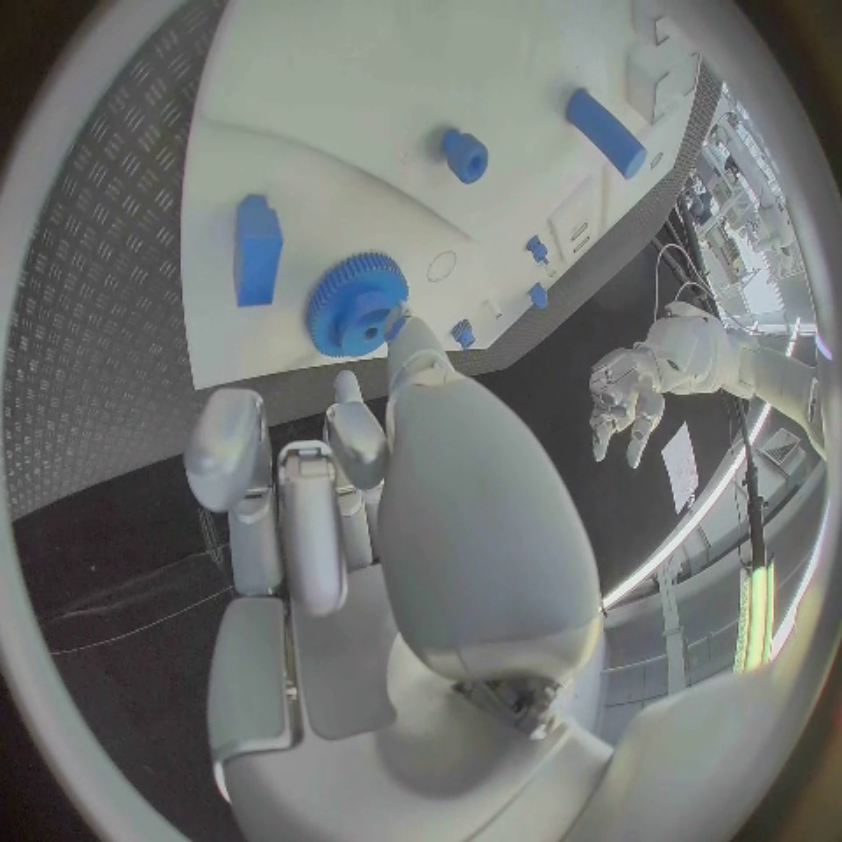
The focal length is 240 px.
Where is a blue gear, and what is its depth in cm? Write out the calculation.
Pixel: (358, 304)
Endpoints: (326, 355), (381, 254)
Size in pixels = √((381 − 326)² + (355 − 254)²) = 115 px
Real size ≈ 5.6 cm
Depth = focal length × real size ÷ size in pixels = 240 × 5.6 ÷ 115 = 11.7 cm
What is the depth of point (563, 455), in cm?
88.2
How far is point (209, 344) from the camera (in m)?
0.089
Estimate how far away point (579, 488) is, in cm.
86.6
